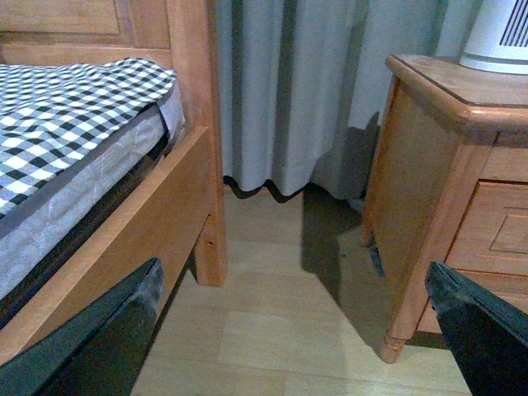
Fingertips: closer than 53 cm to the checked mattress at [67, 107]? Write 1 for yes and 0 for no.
1
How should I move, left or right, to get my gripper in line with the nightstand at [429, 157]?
right
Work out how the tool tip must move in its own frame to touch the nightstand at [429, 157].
right: 22.6 cm, then down: 10.7 cm, then forward: 35.5 cm
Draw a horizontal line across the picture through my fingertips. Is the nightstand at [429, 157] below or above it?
above
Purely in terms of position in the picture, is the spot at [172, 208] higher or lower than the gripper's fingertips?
higher
